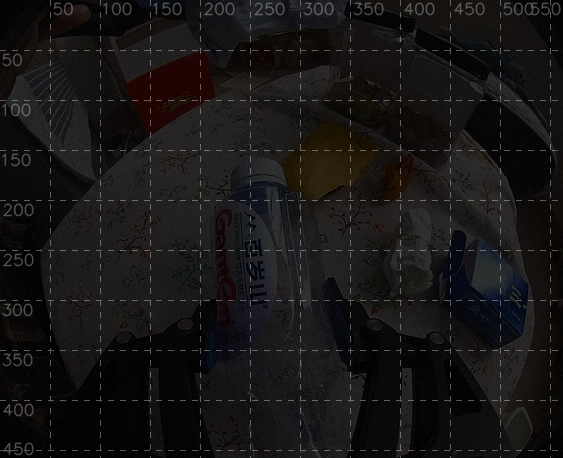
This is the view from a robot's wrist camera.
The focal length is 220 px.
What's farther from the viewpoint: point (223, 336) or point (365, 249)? point (365, 249)
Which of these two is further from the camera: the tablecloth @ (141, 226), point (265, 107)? point (265, 107)
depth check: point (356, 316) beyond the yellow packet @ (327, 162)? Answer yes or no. no
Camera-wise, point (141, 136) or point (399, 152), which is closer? point (399, 152)
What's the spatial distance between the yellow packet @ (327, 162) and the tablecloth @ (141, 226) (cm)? 19.4
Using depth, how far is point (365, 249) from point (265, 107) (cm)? 23.0
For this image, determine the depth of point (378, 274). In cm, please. 16.2
